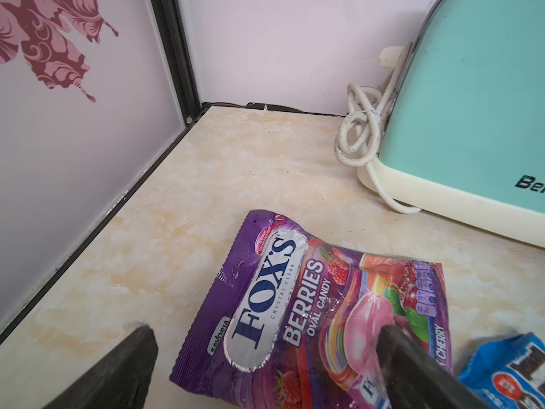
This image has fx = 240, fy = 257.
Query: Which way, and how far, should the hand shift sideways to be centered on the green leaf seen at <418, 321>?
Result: Right by 98 mm.
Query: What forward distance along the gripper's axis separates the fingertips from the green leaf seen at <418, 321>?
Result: 41 mm.
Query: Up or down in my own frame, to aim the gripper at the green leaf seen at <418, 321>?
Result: Down.
